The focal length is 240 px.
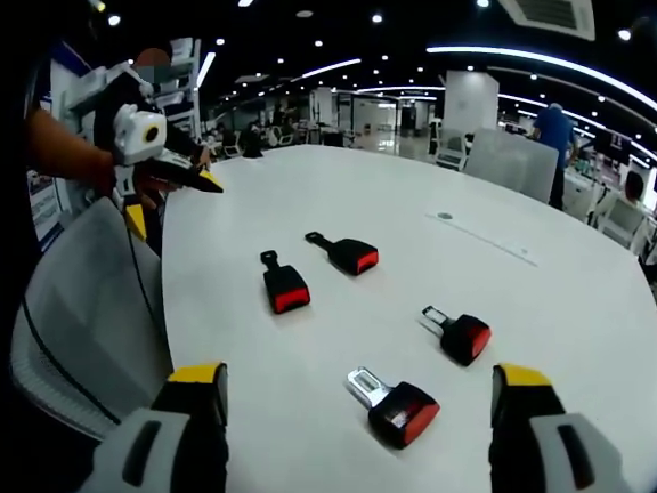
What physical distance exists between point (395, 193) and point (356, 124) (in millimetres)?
6058

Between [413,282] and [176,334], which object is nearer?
[176,334]

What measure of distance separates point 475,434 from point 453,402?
0.042 meters

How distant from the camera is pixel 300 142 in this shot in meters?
5.560

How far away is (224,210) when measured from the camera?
625mm

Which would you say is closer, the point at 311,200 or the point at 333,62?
the point at 311,200

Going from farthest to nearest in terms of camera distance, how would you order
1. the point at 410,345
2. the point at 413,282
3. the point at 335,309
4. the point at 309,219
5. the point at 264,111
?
the point at 264,111, the point at 309,219, the point at 413,282, the point at 335,309, the point at 410,345

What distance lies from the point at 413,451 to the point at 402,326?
14.8 cm

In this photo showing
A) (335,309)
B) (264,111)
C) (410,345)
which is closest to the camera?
(410,345)

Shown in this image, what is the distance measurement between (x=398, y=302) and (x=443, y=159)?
291.2 centimetres

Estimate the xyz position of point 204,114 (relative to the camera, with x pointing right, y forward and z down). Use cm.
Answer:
(-348.0, 533.9, -367.3)

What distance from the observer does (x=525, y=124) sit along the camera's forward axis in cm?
399.7

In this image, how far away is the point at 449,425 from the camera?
15.2 centimetres

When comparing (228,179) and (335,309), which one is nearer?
(335,309)

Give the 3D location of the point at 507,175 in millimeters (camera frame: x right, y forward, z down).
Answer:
(806, 854, -347)

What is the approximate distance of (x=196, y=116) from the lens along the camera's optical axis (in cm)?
181.6

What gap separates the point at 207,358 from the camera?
0.230 meters

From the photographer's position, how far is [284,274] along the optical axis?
0.319 metres

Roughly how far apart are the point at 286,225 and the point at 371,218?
0.185 m

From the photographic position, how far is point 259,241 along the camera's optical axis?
1.502 ft

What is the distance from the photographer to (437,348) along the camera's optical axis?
0.231m

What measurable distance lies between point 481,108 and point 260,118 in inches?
214.82

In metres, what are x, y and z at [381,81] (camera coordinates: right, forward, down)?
(1.347, 5.465, -4.618)
